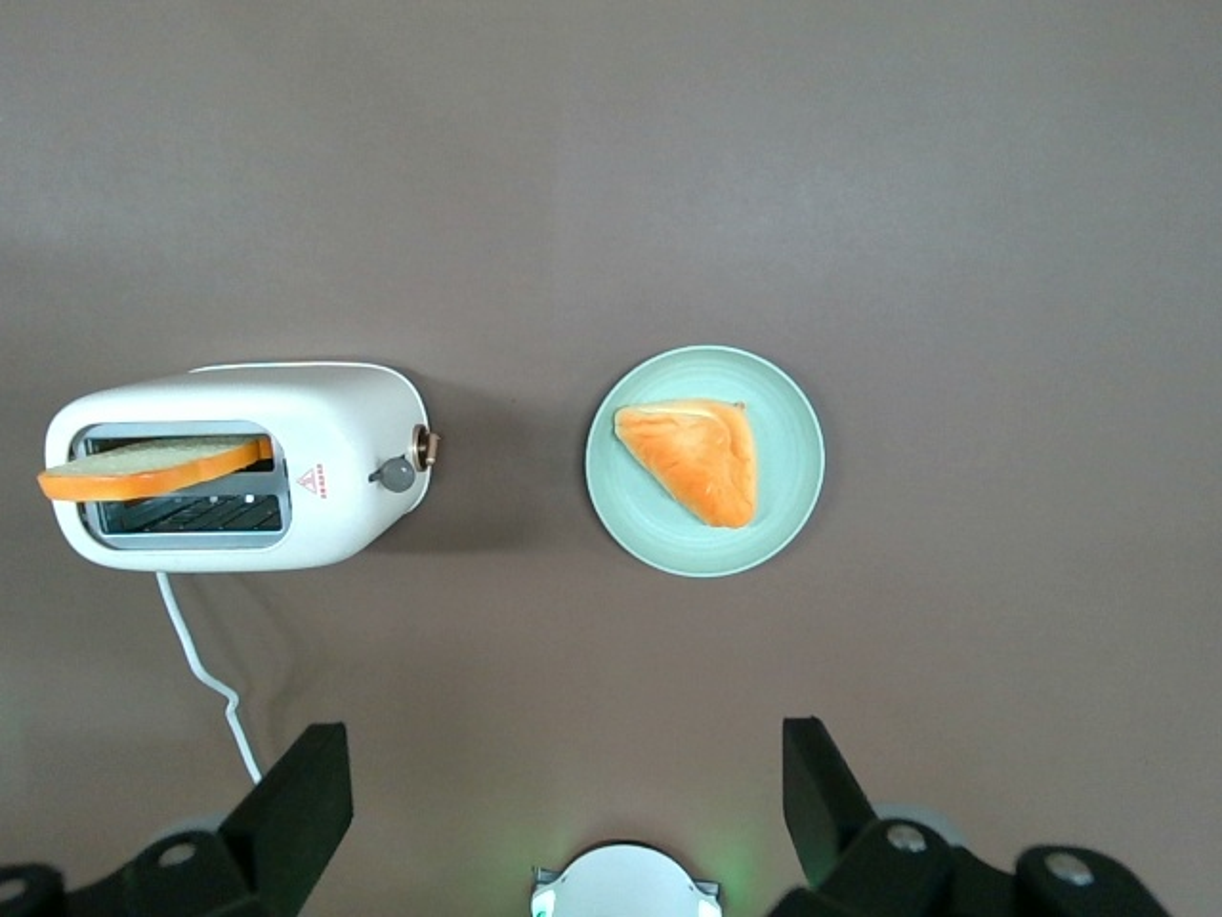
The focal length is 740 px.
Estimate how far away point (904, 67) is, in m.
0.563
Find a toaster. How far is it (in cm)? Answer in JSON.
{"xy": [340, 469], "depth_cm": 48.4}
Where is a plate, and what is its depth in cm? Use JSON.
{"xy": [652, 526], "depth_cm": 63.9}
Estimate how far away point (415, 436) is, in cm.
58.7
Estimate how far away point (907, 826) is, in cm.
9.4
